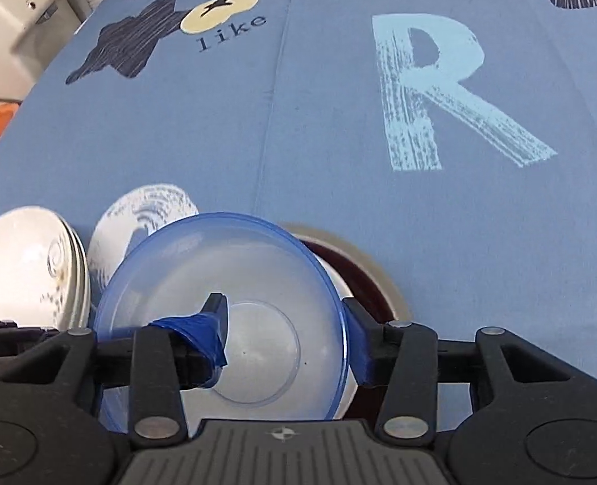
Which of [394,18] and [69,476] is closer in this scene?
[69,476]

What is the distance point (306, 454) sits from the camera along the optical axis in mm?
54

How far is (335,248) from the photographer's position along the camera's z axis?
20.3 centimetres

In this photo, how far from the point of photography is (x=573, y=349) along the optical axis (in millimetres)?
186

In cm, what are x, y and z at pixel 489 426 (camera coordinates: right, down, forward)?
(3.0, 2.9, 5.7)

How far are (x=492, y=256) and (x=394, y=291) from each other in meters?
0.082

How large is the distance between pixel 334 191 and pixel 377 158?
0.039 meters

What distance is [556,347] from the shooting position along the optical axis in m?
0.190

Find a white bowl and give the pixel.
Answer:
(334,274)

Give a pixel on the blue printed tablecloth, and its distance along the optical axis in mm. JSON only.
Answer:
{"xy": [343, 86], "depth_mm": 330}

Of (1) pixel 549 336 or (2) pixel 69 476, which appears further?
(1) pixel 549 336

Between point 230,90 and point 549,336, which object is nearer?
point 549,336

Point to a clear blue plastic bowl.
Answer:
(252, 285)

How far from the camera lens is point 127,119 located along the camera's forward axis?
1.287 feet

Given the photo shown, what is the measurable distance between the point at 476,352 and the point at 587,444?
41mm

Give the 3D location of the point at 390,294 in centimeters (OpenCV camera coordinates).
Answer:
(4.0, 2.3, 18.0)

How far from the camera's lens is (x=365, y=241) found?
25.4cm

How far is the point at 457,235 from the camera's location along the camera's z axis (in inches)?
9.42

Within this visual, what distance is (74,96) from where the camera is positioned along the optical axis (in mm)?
461

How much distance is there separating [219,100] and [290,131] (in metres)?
0.090
